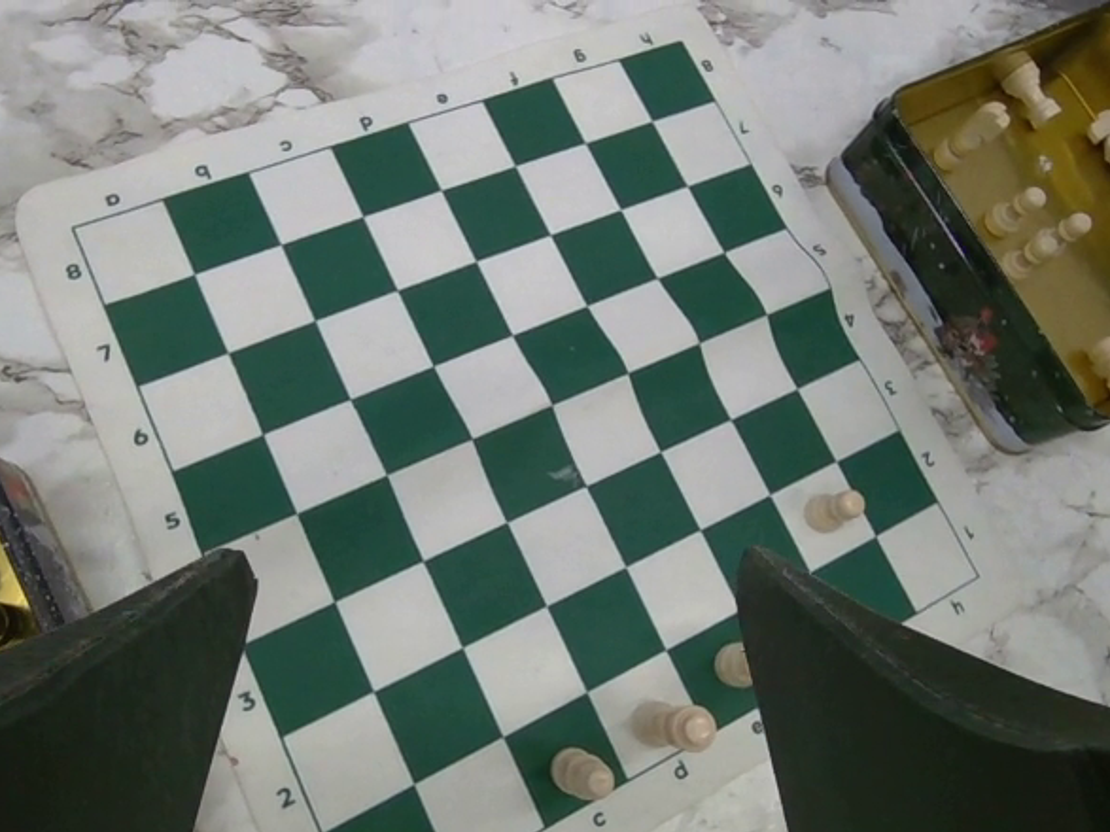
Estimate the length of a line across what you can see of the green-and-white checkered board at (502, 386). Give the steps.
Real size ~ 33.1 cm
Opposite edges: (382, 94), (678, 811)
Size in the image = sqrt((678 - 382)**2 + (811 - 94)**2) = 776 px
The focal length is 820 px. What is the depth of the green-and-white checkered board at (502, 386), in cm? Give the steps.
Depth = focal length * real size / size in the image = 820 * 33.1 / 776 = 35.0 cm
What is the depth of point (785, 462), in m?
0.361
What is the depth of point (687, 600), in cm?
33.8
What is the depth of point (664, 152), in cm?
38.9
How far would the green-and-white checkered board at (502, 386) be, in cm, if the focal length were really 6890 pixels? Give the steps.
Depth = focal length * real size / size in the image = 6890 * 33.1 / 776 = 293.9 cm
